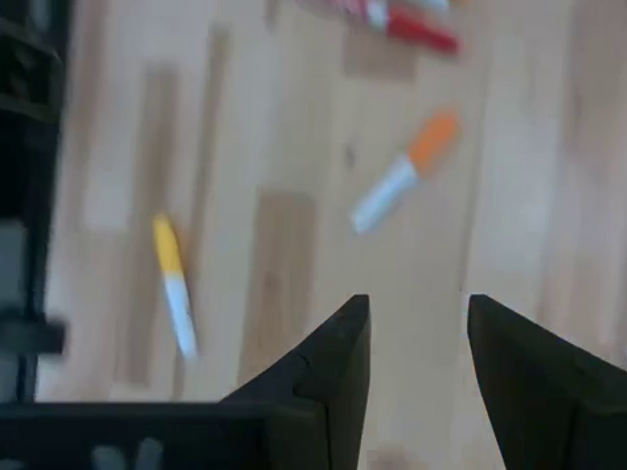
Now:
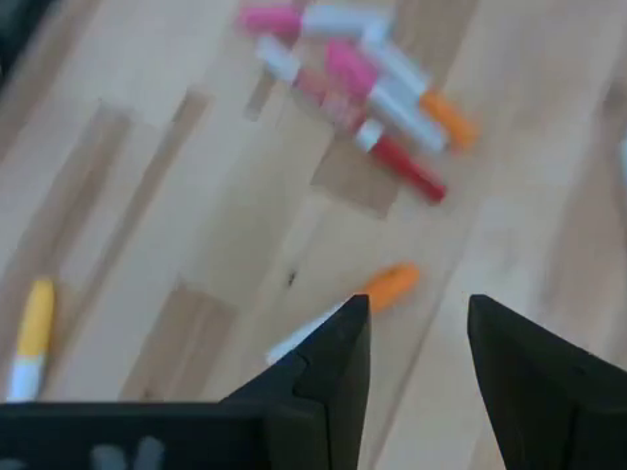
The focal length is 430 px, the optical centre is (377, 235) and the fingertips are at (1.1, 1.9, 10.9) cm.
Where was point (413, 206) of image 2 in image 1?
[434, 63]
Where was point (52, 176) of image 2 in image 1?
[132, 140]
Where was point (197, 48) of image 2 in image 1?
out of view
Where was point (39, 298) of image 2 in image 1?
[162, 231]
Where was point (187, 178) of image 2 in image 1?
[237, 103]
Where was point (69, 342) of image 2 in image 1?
[196, 258]
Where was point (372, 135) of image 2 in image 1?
[379, 12]
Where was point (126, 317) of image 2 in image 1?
[231, 227]
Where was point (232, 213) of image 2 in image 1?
[284, 120]
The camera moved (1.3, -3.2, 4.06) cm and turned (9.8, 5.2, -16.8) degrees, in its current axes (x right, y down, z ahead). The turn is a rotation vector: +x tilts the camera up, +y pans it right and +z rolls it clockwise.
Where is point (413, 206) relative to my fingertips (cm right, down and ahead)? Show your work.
Same point in image 1: (434, 63)
Lens distortion: small
Without the rotation = (434, 63) rotated by (-9.8, -5.2, 16.8) degrees = (427, 161)
Shift in y = 161 - 206 = -45 px
Pixels from centre = 161 - 235 = -74 px
Depth = (focal length × move down - pixels from centre × move ahead) / shift = (430 × (-3.2) - (-74) × 4.06) / (-45) = (-1376 - (-300.44)) / (-45) = -1075.56 / (-45) = 23.9 cm
Right of the camera = (x - centre x) × depth / focal length = (413 - 377) × 23.9 / 430 = 2.0 cm
Down from the camera = (y - centre y) × depth / focal length = (206 - 235) × 23.9 / 430 = -1.6 cm
From the fingertips = (right, down, depth) - fingertips = (2.0, -1.6, 23.9) - (1.1, 1.9, 10.9) = (0.9, -3.5, 13.0) cm
Between the fingers? no
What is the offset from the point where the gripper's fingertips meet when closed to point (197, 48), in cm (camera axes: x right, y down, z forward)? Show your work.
Same point in image 1: out of view, so can't triangulate
Depth by eye ≈ 25.0 cm
Right of the camera ≈ -10.6 cm
Down from the camera ≈ -11.0 cm
From the fingertips = (right, down, depth) - fingertips = (-10.6, -11.0, 25.0) - (1.1, 1.9, 10.9) = (-11.7, -12.9, 14.1) cm
Between the fingers? no
